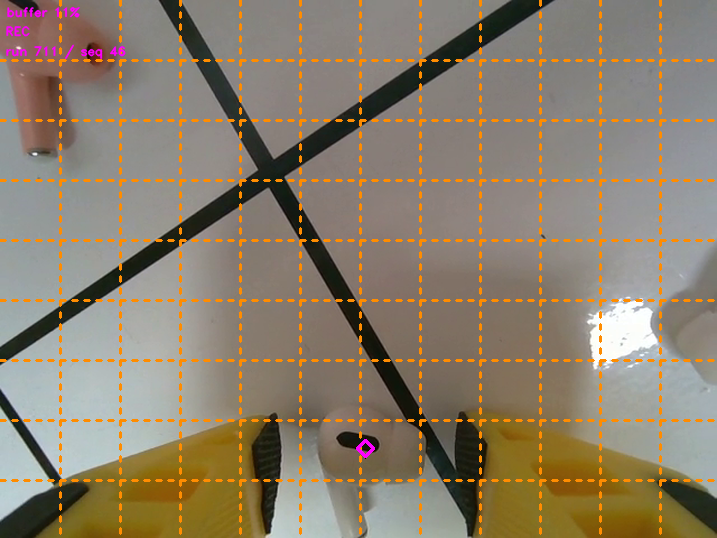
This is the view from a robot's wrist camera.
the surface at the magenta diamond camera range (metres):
0.087
